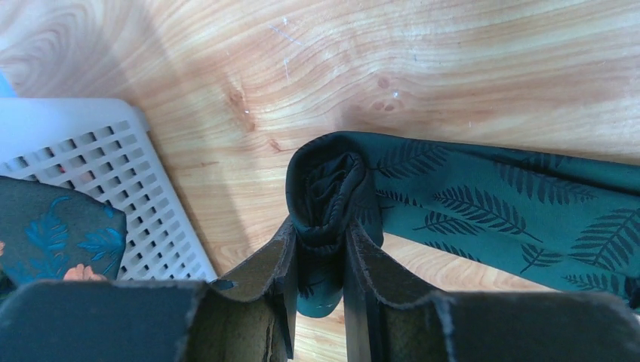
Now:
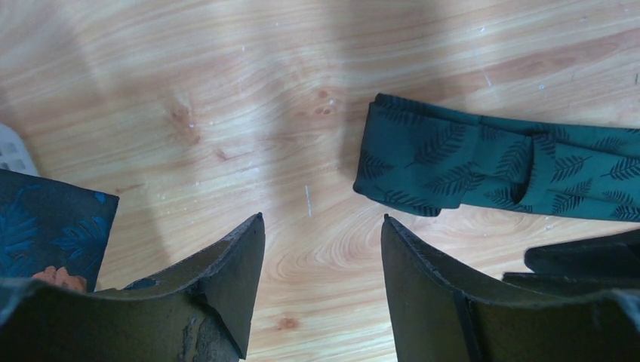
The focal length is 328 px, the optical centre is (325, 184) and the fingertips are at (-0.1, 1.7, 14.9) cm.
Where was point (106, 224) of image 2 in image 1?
[118, 234]
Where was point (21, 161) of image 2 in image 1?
[134, 136]
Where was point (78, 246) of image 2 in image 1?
[100, 250]
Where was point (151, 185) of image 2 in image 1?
[223, 164]
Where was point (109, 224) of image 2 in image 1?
[122, 232]
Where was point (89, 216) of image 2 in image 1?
[104, 227]
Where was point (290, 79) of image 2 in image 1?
[340, 61]
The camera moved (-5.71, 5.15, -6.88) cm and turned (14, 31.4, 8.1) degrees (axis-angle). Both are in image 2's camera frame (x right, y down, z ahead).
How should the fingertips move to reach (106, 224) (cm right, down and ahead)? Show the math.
Same point in image 1: (118, 234)
Lens distortion: small
With the camera's turn undone = (118, 234) rotated by (-14, -31.4, -8.1) degrees = (-386, 508)
Disparity in x = -386 - 106 = -492 px
Pixels from centre = -386 - 325 = -711 px
Depth = (focal length * move right - pixels from centre * move ahead) / disparity = (328 * (-5.71) - (-711) * (-6.88)) / (-492) = (-1872.88 - 4891.68) / (-492) = -6764.56 / (-492) = 13.7 cm
Right of the camera ~ -9.3 cm
Down from the camera ~ 1.7 cm
From the fingertips = (right, down, depth) - fingertips = (-9.3, 1.7, 13.7) - (-0.1, 1.7, 14.9) = (-9.2, 0.0, -1.2) cm
Between the fingers? no
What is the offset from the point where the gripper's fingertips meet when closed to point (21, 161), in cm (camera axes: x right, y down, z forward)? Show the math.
Same point in image 1: (134, 136)
Lens distortion: small
With the camera's turn undone = (134, 136) rotated by (-14, -31.4, -8.1) degrees = (-288, 284)
Disparity in x = -288 - 21 = -309 px
Pixels from centre = -288 - 325 = -613 px
Depth = (focal length * move right - pixels from centre * move ahead) / disparity = (328 * (-5.71) - (-613) * (-6.88)) / (-309) = (-1872.88 - 4217.44) / (-309) = -6090.32 / (-309) = 19.7 cm
Right of the camera ~ -18.6 cm
Down from the camera ~ -1.4 cm
From the fingertips = (right, down, depth) - fingertips = (-18.6, -1.4, 19.7) - (-0.1, 1.7, 14.9) = (-18.5, -3.1, 4.8) cm
Between the fingers? no
